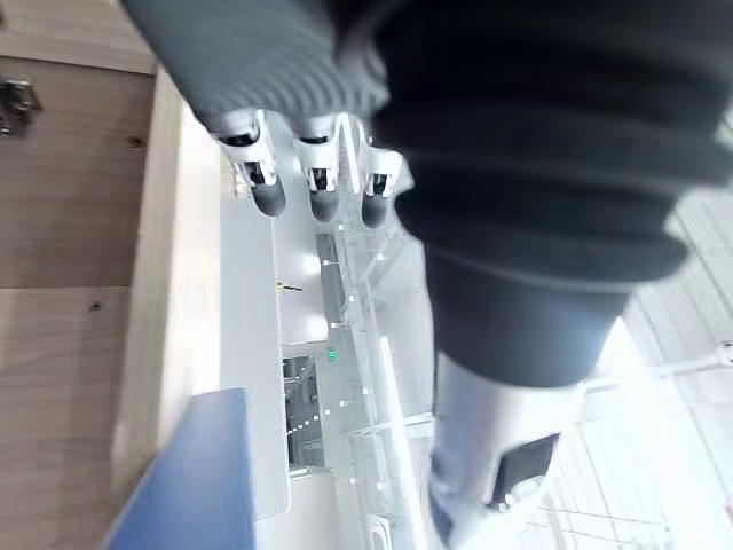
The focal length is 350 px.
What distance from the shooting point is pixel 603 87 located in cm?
4.1

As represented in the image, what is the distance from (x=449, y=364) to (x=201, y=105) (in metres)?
0.09

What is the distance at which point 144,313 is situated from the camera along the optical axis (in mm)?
137

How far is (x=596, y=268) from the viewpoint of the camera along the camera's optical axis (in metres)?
0.05

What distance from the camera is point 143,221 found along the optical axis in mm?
153

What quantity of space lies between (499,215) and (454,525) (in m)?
0.06

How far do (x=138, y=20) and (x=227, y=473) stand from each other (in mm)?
121

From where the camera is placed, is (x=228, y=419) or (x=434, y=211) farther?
(x=228, y=419)

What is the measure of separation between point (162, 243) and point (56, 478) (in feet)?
0.39

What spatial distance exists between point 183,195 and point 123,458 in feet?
0.41

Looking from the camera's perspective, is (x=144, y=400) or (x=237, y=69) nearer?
(x=237, y=69)

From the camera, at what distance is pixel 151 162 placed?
0.550ft

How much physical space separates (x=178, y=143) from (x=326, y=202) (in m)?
0.08

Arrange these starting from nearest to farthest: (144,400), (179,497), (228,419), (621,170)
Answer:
(621,170) < (179,497) < (144,400) < (228,419)

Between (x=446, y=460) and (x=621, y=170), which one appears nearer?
(x=621, y=170)

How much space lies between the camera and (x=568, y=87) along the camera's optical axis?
41mm

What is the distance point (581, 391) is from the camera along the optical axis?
0.06 m

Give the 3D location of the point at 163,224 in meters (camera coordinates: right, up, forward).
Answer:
(-0.095, 0.027, 0.155)

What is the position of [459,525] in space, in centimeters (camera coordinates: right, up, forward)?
(1.7, -4.8, 6.9)

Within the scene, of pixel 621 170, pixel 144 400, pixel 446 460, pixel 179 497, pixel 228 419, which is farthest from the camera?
pixel 228 419

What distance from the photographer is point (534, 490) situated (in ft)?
0.21

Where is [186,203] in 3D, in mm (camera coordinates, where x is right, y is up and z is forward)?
(-100, 43, 183)

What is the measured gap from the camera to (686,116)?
0.04 m
